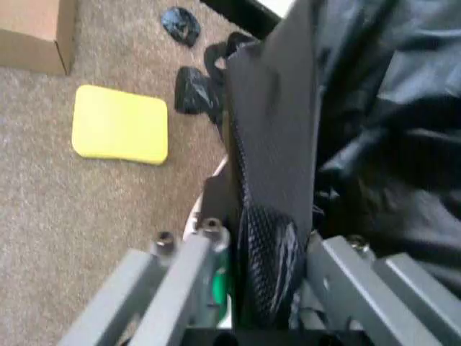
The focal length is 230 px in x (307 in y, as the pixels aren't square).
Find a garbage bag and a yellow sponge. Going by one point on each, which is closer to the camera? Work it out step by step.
Garbage bag: pixel (180, 21), depth ≈ 39.4 cm
Yellow sponge: pixel (117, 124), depth ≈ 30.0 cm
Comparison: 30.0 < 39.4
Closer to the camera: yellow sponge
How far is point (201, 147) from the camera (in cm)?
36.5
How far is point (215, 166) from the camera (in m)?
0.367
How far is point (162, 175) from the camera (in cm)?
33.2
